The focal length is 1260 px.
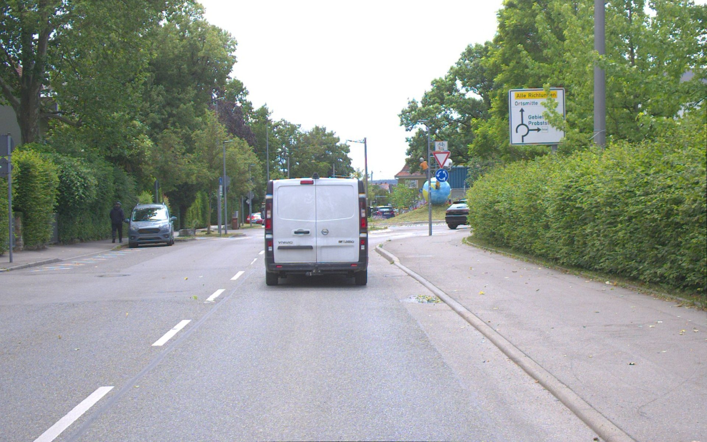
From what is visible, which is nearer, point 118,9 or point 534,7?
point 534,7

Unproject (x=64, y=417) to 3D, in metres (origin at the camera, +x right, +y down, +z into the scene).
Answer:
(-2.01, 1.40, 8.85)

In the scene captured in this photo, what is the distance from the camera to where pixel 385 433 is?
8215 mm

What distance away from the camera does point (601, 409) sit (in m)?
8.96

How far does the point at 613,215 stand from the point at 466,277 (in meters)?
2.93

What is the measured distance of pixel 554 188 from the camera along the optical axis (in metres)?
27.3

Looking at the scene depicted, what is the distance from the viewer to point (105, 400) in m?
9.50

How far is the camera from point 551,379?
1048 centimetres

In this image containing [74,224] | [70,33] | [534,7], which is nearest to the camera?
[534,7]

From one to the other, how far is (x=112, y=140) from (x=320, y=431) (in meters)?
54.2

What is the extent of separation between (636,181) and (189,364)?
10.8m

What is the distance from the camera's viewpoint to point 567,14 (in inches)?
1470

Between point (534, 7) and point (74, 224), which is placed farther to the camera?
point (74, 224)

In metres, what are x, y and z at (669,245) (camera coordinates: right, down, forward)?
(4.66, 0.42, 18.46)

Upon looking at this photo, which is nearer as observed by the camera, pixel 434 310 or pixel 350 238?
pixel 434 310

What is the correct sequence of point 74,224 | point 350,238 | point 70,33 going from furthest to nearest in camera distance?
point 70,33 > point 74,224 > point 350,238

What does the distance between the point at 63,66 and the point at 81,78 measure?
2788 millimetres

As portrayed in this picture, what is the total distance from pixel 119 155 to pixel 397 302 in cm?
3925

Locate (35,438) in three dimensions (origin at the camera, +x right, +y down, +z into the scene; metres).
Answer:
(-2.02, 1.41, 8.08)

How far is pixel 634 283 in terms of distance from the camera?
779 inches

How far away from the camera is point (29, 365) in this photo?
11699 millimetres

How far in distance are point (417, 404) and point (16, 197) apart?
97.7 ft

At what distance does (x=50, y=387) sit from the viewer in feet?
33.4
